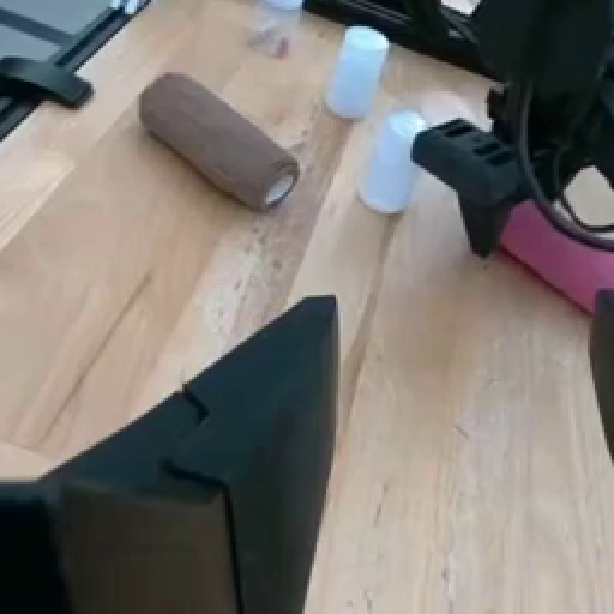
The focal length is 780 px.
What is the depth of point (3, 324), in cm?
34.8
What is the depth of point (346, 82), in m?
0.55
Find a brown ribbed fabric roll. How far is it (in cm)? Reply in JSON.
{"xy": [195, 123], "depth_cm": 45.8}
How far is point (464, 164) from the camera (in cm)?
39.7
